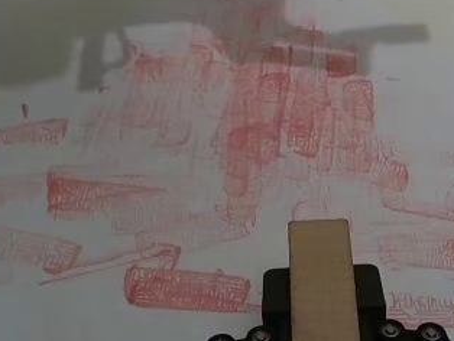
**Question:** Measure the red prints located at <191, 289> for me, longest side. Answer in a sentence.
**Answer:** In the real world, the longest dimension of the red prints located at <191, 289> is about 0.042 metres.

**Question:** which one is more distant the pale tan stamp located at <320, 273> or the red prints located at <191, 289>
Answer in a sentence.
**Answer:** Looking at the pale tan stamp located at <320, 273> and the red prints located at <191, 289>, the one further back is the red prints.

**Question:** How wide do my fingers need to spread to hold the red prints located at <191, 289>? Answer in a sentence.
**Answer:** From the image, the width of the red prints located at <191, 289> is estimated at 0.013 metres.

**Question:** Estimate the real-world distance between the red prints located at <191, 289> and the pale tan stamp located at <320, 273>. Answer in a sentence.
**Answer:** distance from the red prints located at <191, 289> to the pale tan stamp located at <320, 273> is roughly 0.055 metres

